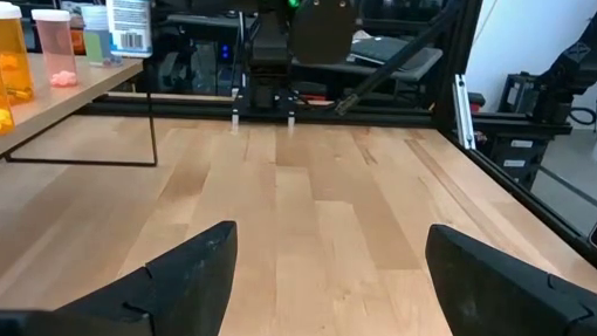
<question>The spot at 184,131 or the spot at 514,47: which one is nearer the camera?</question>
<answer>The spot at 184,131, it seems.</answer>
<question>Range to the spot at 457,14?</question>
<answer>About 0.695 m from the camera.</answer>
<question>For the log: distance between the spot at 457,14 and the spot at 184,131?</question>
<answer>~0.534 m</answer>
<question>Compare the spot at 317,228 with the spot at 249,299: which one is closer to the camera?</question>
<answer>The spot at 249,299 is closer.</answer>
<question>Figure out whether the spot at 245,216 or the spot at 543,316 is nearer the camera.</question>
<answer>That would be the spot at 543,316.</answer>
